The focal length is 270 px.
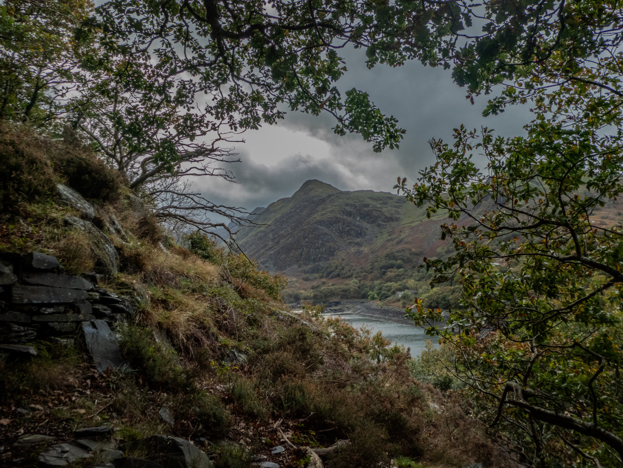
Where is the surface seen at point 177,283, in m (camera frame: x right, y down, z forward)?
(-3.69, 1.36, 7.54)

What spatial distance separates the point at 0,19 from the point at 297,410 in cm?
1074

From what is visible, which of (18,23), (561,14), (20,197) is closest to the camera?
(561,14)

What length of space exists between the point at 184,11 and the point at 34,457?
6.52 meters

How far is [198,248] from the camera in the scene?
11602mm

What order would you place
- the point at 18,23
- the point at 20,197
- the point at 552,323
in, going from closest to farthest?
the point at 552,323 → the point at 20,197 → the point at 18,23

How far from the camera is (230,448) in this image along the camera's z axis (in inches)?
129

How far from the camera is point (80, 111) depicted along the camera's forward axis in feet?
28.7

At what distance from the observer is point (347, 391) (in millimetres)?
6195

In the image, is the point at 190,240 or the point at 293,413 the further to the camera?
the point at 190,240

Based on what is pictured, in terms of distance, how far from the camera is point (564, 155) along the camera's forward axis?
2.61m

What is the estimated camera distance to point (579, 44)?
3.45 m

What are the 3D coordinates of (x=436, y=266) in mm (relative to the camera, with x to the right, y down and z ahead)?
(1476, 383, 3211)

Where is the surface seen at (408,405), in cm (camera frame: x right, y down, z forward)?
(229, 404, 644)

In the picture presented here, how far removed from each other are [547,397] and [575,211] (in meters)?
2.25

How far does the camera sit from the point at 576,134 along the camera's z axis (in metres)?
2.90

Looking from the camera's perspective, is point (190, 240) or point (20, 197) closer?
point (20, 197)

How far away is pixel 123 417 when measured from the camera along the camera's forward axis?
3094mm

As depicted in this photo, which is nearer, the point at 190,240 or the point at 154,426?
the point at 154,426

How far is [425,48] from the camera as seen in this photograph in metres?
3.46

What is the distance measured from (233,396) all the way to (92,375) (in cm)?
206

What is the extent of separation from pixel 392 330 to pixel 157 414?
46.4 meters

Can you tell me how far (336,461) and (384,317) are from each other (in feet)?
194
